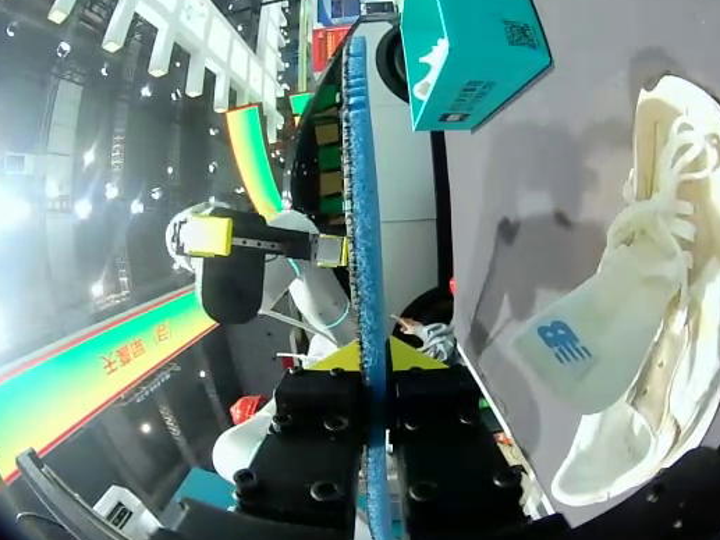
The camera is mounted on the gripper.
greater camera distance (the surface at (126,220), the surface at (205,368)) ... The surface at (205,368)
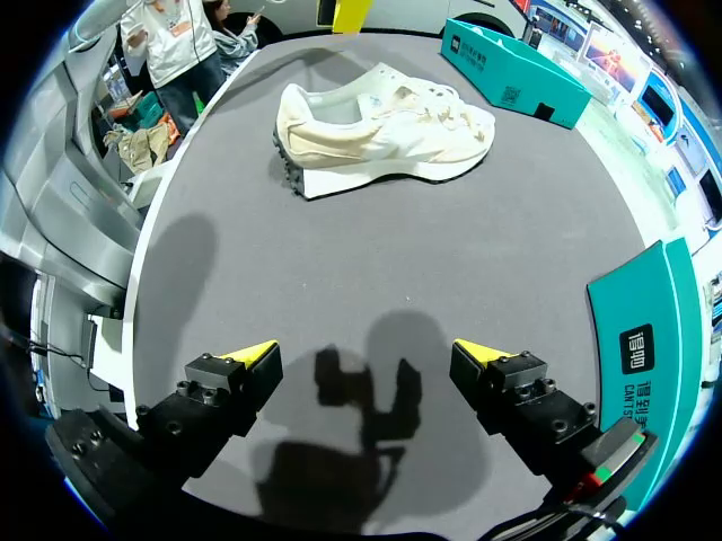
greater camera distance (the surface at (232,372), the surface at (339,400)) ... The surface at (339,400)
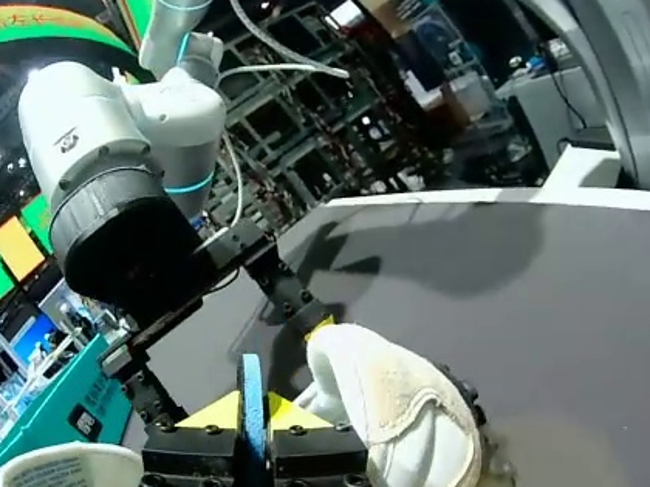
greater camera distance (the surface at (395,132), the surface at (17,177)) ... The surface at (17,177)
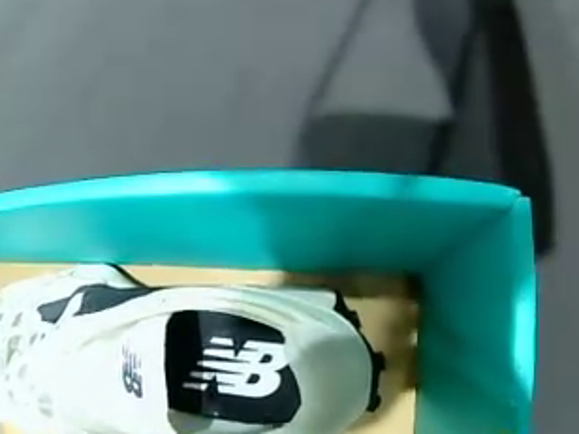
greater camera distance (the surface at (29,359), the surface at (301,93)) ... The surface at (301,93)
